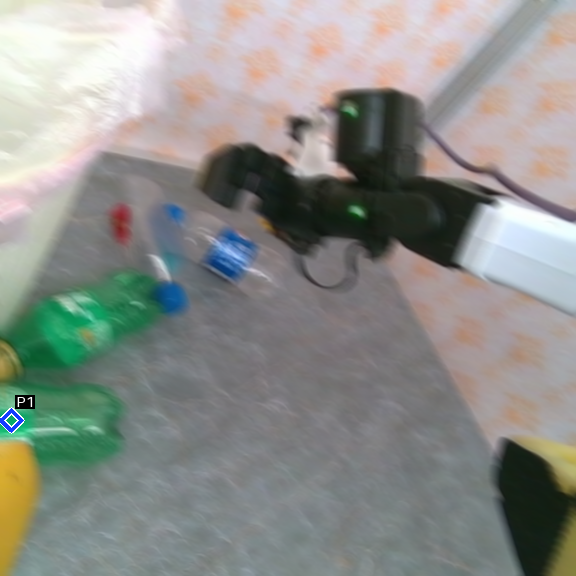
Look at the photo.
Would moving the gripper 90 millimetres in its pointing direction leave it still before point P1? yes
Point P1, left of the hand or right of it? left
